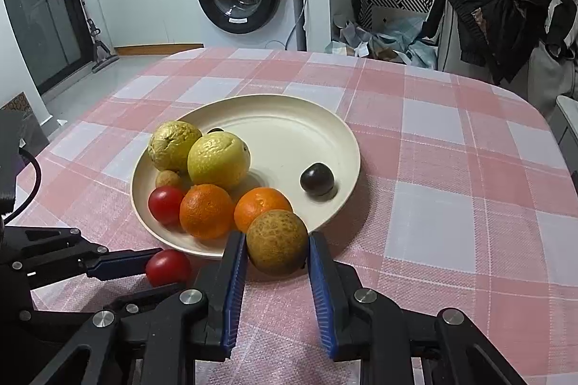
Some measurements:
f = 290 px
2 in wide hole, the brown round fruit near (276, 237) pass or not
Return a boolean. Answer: True
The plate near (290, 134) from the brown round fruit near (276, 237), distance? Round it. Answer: About 7 in, straight-line.
